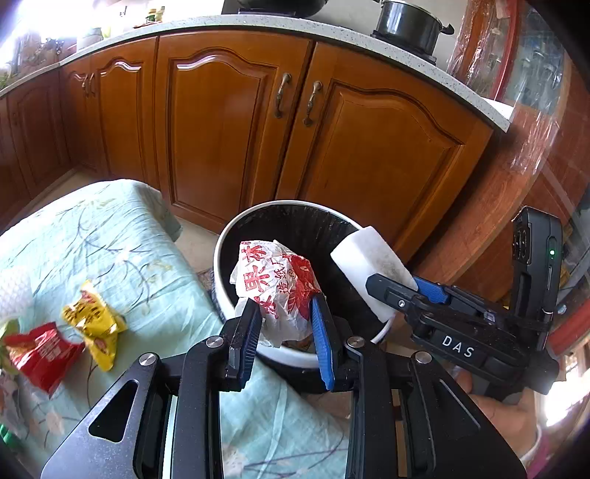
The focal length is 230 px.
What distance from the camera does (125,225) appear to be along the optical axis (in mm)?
229

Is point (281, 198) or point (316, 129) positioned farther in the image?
point (281, 198)

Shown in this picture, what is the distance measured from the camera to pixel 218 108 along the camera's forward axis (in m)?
0.490

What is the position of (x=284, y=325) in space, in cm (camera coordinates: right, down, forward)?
(0.0, 3.9, 10.1)

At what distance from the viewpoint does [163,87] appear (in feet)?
1.550

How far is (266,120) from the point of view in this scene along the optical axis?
479 mm

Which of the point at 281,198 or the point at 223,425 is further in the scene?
the point at 281,198

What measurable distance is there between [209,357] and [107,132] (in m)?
1.026

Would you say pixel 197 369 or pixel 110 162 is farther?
pixel 110 162

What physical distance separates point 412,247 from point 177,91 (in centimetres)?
79.9

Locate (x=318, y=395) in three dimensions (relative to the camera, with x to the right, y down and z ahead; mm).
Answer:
(40, 175, 215)

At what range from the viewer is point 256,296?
9.8cm

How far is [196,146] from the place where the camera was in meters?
0.586

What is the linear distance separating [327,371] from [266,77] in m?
0.534

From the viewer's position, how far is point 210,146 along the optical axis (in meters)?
0.574

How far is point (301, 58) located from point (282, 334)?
495 millimetres

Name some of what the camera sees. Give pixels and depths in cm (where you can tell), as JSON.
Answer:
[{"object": "red wrapper", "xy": [40, 353]}, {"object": "yellow wrapper", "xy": [94, 320]}, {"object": "block", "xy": [368, 265], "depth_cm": 17.2}, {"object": "white trash bin", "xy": [228, 239], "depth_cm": 22.6}, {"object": "black pot", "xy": [409, 22]}, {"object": "pale green floral cloth", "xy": [121, 235], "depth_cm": 21.9}]

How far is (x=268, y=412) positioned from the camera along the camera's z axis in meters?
0.141
